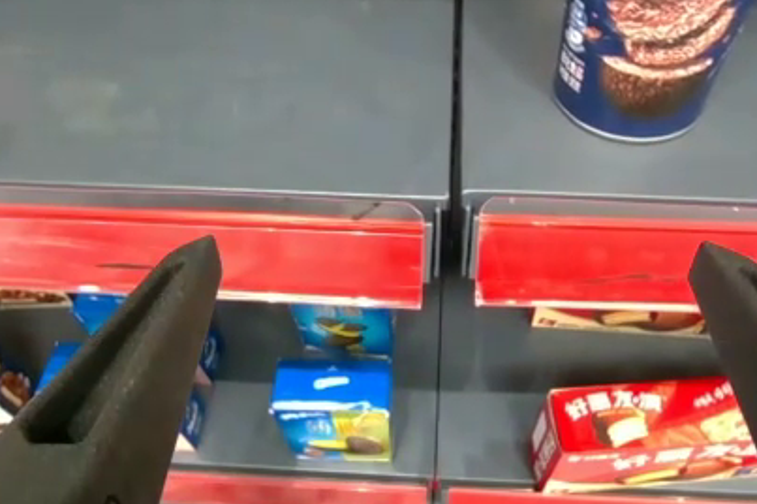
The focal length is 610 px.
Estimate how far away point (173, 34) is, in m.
0.313
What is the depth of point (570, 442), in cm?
50.0
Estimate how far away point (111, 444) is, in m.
0.078
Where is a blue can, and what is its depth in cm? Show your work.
Pixel: (656, 34)
Endpoints: (563, 18), (730, 44)
Span in the image = sqrt((730 - 563)**2 + (44 - 18)**2) = 169 px
Real span ~ 6.4 cm
Depth = focal length * real span / span in the image = 610 * 6.4 / 169 = 23.1 cm
